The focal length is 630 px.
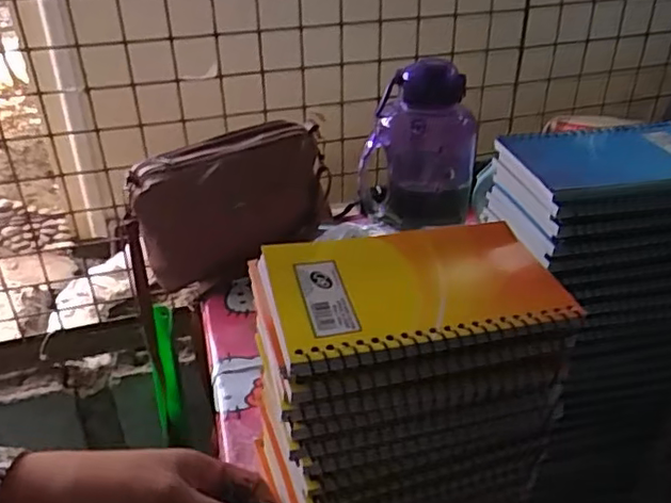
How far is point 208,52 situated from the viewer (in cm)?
81.1

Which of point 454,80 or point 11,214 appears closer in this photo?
point 454,80

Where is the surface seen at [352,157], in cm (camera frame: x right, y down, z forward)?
(2.5, -14.1, 94.1)

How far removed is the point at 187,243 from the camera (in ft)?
2.591

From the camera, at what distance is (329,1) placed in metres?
0.827

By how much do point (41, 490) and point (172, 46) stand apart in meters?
0.634

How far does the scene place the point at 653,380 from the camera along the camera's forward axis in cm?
44.3

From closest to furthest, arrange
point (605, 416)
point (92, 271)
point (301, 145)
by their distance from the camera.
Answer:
point (605, 416)
point (301, 145)
point (92, 271)

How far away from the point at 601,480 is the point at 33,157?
74.0cm

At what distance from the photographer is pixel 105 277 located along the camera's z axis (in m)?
0.927

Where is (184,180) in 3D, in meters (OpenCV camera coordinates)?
(-0.181, -0.085, 0.755)

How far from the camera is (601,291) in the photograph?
0.390 metres

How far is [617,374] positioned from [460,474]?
0.182 m

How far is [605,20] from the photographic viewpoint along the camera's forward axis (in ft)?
3.107

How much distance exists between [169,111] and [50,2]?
182 mm

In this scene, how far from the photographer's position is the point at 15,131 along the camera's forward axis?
2.595 ft

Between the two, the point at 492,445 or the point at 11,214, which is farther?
the point at 11,214

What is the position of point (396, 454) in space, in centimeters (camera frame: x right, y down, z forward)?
(2.8, 9.4, 29.1)

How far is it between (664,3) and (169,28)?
73.0cm

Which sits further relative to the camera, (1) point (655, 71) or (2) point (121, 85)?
(1) point (655, 71)

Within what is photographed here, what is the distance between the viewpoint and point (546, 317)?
27.4cm

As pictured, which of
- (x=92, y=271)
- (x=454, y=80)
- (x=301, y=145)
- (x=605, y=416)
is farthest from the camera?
(x=92, y=271)

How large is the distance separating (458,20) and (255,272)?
68.4cm
